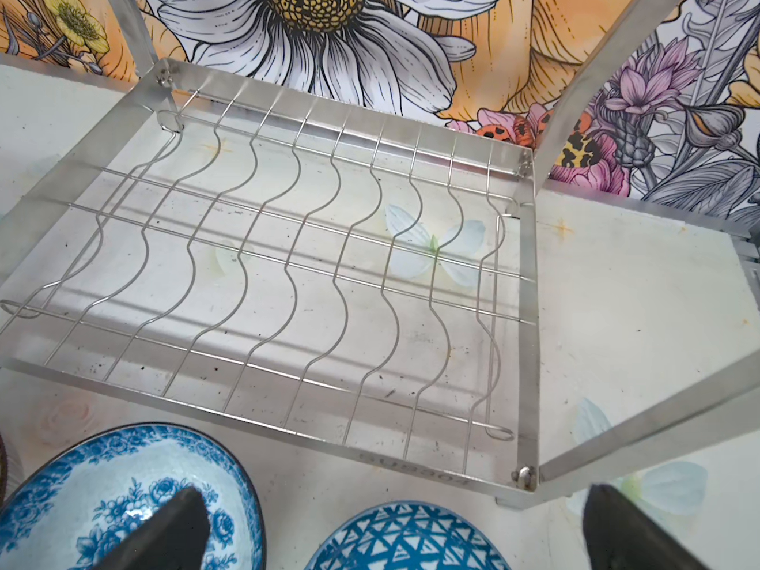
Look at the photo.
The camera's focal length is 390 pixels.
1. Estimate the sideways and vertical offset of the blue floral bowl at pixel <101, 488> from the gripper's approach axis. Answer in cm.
The gripper should go 15.0 cm to the left and 8.8 cm down.
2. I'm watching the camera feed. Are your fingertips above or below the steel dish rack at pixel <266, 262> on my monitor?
The fingertips appear below the steel dish rack at pixel <266, 262> in the shot.
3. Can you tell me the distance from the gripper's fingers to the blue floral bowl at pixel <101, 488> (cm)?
The gap is 18.9 cm.
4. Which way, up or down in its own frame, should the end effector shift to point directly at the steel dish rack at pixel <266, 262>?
In the gripper's frame, the vertical direction toward the steel dish rack at pixel <266, 262> is down.
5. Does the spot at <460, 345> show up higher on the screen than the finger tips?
Yes.
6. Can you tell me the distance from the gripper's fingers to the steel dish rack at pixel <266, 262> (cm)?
The gap is 28.1 cm.
